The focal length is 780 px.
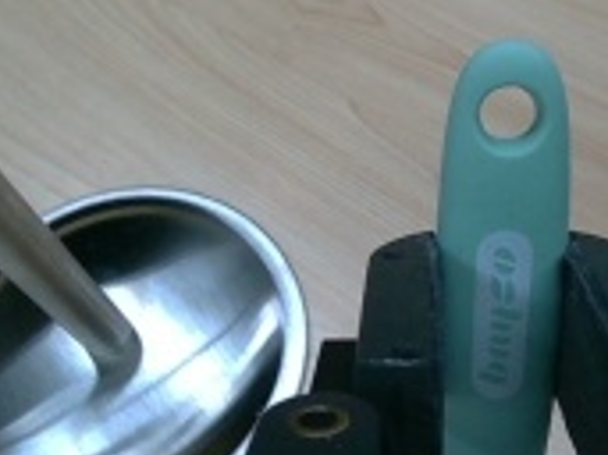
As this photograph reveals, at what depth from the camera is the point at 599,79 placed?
36.0 centimetres

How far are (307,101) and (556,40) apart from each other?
12.7 centimetres

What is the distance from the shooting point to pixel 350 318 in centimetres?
31.8

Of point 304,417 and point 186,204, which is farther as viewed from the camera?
point 186,204

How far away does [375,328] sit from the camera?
0.081 m

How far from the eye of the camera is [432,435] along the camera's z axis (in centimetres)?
7.6

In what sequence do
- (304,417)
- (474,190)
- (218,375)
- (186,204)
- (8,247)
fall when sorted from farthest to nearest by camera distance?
(186,204) → (218,375) → (8,247) → (474,190) → (304,417)

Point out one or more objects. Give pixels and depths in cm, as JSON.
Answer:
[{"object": "handle", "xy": [503, 268], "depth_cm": 9.6}]

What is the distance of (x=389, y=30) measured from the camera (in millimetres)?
388

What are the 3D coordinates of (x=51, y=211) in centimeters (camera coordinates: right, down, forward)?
(-10.7, -0.7, 35.8)

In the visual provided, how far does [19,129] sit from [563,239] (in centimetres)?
33.3

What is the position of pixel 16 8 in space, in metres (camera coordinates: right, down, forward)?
(-0.142, -0.110, 0.421)

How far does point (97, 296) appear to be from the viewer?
11.11 inches

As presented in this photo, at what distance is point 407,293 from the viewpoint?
89 millimetres

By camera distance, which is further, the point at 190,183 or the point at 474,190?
the point at 190,183

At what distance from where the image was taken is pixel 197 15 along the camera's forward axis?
40.5cm

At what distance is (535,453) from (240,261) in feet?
0.764

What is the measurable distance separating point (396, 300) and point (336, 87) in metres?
0.298
